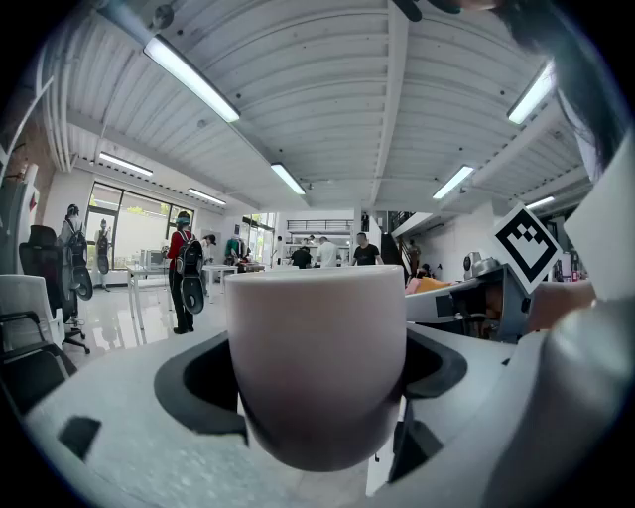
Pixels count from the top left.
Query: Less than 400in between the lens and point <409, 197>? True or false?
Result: True.
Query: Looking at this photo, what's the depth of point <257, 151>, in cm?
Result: Approx. 195.2cm.
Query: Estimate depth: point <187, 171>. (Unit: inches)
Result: Approx. 90.9in.
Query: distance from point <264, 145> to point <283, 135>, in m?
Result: Approx. 0.405m.
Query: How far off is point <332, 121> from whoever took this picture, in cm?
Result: Approx. 160.1cm.
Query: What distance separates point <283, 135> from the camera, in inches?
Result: Approx. 74.0in.
